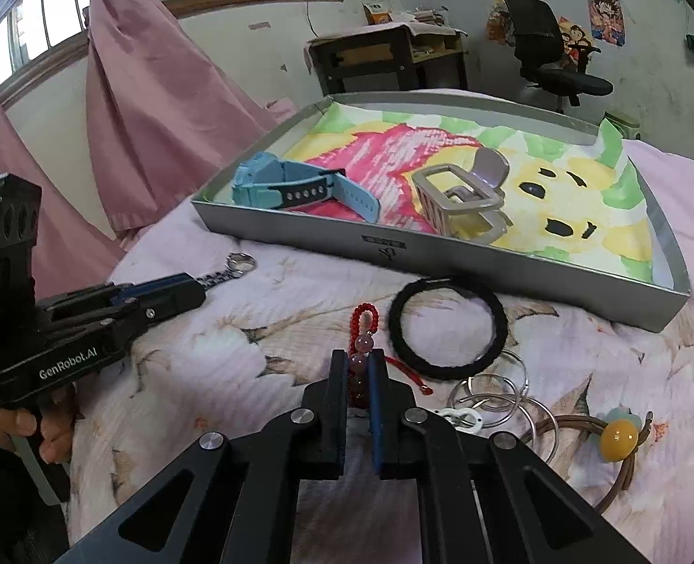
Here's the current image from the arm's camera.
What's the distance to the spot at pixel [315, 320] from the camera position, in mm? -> 138 mm.
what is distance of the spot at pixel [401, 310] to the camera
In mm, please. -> 136 mm.
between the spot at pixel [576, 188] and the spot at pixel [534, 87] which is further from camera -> The spot at pixel [534, 87].
